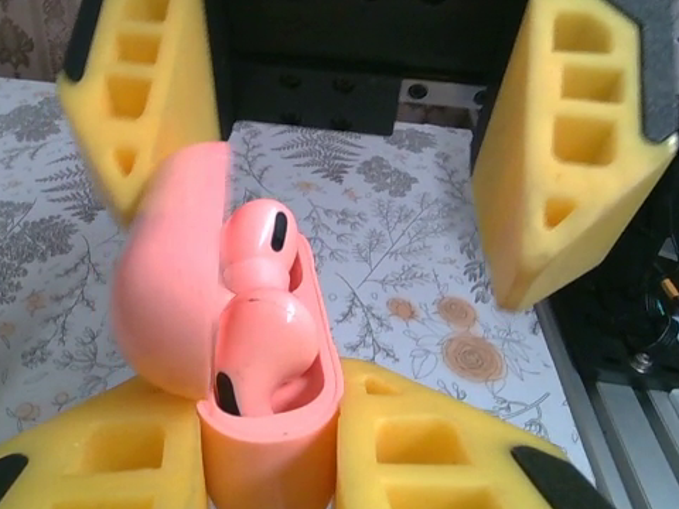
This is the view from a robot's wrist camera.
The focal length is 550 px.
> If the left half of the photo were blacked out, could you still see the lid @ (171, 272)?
no
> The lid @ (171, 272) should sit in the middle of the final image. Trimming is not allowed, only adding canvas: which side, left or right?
left
